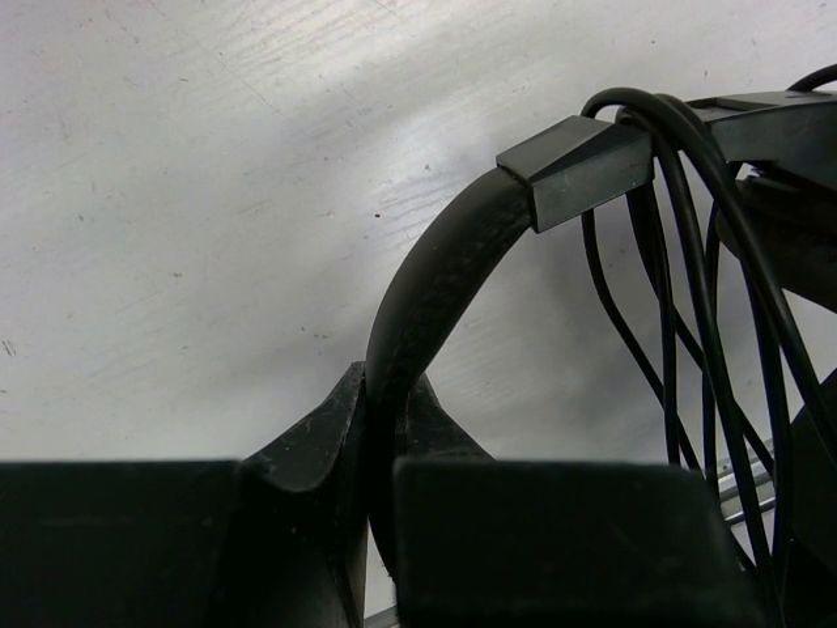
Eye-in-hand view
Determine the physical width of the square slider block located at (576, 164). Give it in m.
0.024m

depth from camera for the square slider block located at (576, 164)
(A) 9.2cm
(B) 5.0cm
(A)

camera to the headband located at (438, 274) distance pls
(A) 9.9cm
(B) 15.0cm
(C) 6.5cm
(A)

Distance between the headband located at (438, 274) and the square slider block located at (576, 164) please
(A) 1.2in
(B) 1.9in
(A)

